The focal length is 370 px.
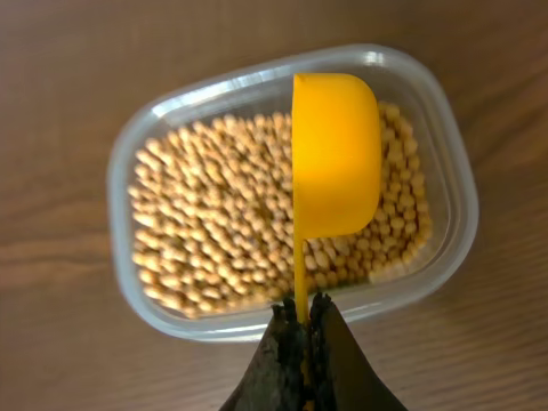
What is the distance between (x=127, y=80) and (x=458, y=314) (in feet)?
0.90

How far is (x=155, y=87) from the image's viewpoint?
10.84 inches

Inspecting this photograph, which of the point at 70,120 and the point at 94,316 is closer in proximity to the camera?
the point at 94,316

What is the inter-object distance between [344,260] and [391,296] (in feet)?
0.13

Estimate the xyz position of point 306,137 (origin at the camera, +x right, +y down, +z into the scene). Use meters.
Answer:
(0.010, -0.021, 0.115)

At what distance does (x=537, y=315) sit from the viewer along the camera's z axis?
0.20 meters

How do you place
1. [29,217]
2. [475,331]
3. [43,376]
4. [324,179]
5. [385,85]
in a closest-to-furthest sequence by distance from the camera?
[324,179] < [385,85] < [475,331] < [43,376] < [29,217]

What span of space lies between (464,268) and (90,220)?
0.800 ft

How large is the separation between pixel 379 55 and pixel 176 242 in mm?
128

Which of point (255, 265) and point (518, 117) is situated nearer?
point (255, 265)

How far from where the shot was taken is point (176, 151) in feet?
0.61

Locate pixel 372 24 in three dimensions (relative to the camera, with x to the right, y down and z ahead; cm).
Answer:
(6.9, -12.6, 25.3)

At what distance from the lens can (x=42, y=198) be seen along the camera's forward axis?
10.79 inches

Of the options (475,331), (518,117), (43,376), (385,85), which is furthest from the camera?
(43,376)

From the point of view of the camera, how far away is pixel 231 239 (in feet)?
0.59

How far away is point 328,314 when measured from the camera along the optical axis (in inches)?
3.22

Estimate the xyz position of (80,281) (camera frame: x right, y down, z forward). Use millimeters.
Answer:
(-129, 51, 254)

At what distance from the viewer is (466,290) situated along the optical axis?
20.6cm

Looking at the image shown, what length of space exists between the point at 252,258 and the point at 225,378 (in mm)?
91

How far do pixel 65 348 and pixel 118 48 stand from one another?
21.8cm

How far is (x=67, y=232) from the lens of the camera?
0.26m

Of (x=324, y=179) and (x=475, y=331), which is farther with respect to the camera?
(x=475, y=331)

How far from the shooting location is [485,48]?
0.767 ft
